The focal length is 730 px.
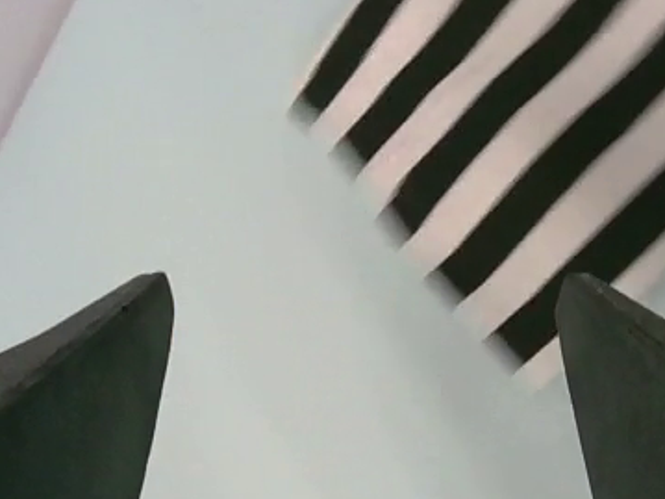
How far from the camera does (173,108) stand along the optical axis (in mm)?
432

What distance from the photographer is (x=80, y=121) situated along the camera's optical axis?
19.28 inches

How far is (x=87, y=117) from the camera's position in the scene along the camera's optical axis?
0.484 m

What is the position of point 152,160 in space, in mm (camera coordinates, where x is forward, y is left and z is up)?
(440, 110, 53)

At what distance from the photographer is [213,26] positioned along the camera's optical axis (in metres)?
0.417

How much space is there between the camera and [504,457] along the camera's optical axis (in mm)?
286

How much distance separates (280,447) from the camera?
0.358 m

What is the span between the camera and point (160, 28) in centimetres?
44.8

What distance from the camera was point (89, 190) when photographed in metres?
0.475

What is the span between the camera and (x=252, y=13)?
0.399 metres
